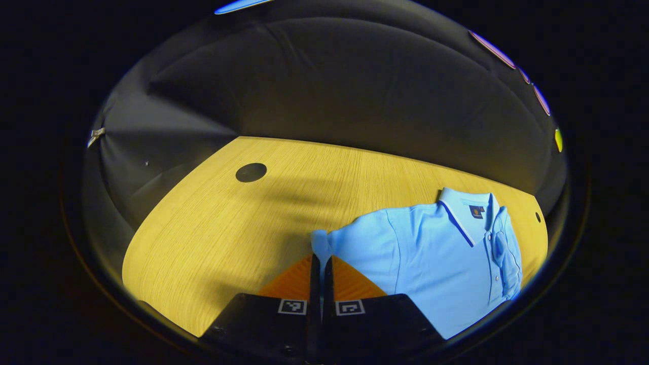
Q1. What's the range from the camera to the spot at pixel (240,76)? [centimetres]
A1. 17

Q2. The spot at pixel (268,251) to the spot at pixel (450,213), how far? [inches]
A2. 10

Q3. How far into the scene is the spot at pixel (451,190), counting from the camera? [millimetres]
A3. 216

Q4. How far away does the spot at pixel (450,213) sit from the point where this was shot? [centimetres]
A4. 19

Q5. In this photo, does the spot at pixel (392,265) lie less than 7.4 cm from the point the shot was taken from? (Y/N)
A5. N

